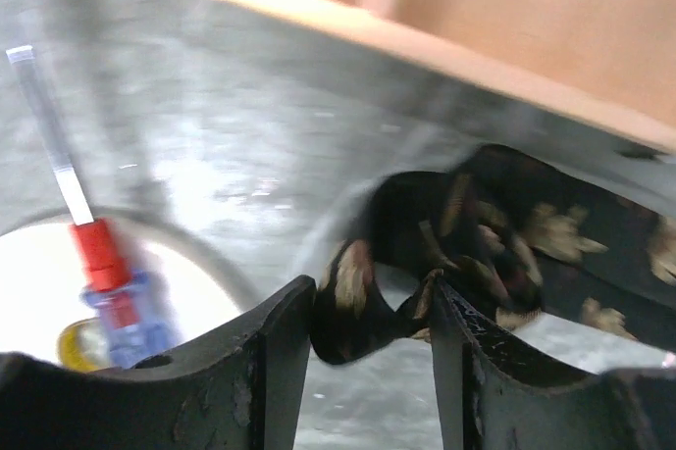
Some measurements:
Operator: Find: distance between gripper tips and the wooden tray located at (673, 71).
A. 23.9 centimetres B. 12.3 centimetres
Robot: B.
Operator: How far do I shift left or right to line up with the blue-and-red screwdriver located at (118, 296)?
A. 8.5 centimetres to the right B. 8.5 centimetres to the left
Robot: B.
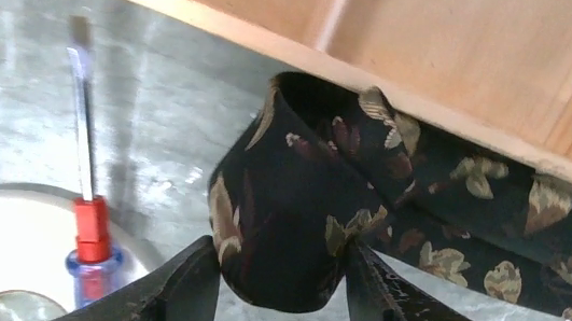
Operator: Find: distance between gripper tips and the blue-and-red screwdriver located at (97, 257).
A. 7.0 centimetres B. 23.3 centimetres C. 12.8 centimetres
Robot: A.
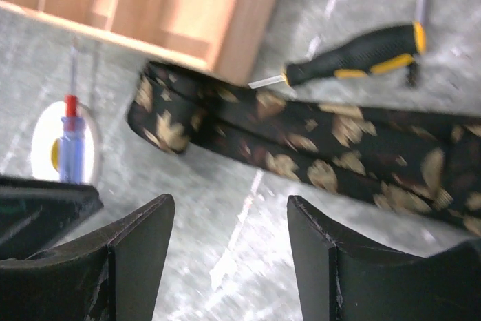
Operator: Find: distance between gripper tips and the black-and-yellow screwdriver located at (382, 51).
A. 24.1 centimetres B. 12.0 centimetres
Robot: B.
